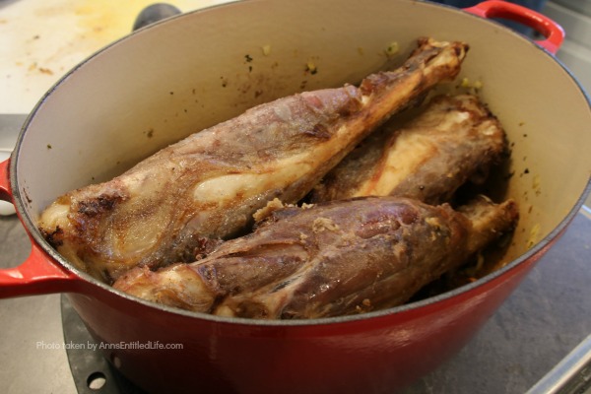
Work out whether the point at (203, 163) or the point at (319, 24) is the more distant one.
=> The point at (319, 24).
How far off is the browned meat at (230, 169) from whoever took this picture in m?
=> 0.425 m.
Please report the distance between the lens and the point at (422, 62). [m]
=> 0.480 m.
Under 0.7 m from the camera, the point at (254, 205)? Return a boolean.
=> True
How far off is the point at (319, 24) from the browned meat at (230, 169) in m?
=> 0.129 m.
